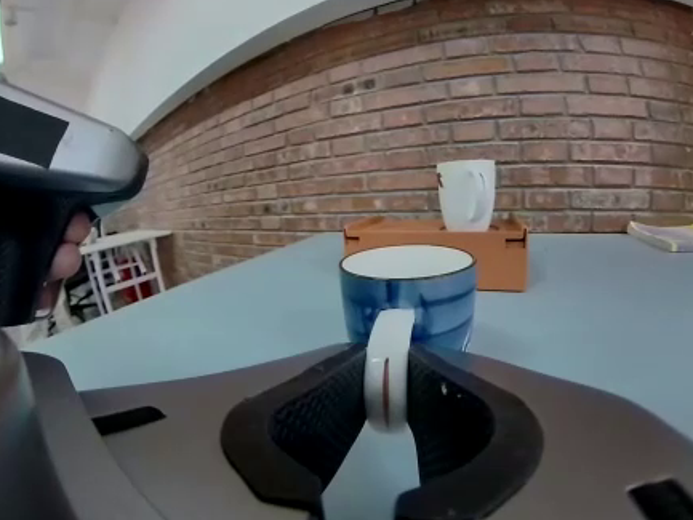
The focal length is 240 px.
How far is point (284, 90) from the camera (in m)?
0.75
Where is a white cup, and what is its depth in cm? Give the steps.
Location: (468, 191)
Opposite edges: (465, 160), (465, 231)
Size in pixels = 231 - 160 = 71 px
True size ≈ 8.5 cm
Distance = focal length * true size / size in pixels = 240 * 8.5 / 71 = 28.7 cm
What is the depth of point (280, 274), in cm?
39.7
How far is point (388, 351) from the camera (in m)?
0.10
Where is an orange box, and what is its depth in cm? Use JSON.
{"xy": [440, 237], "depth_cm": 28.4}
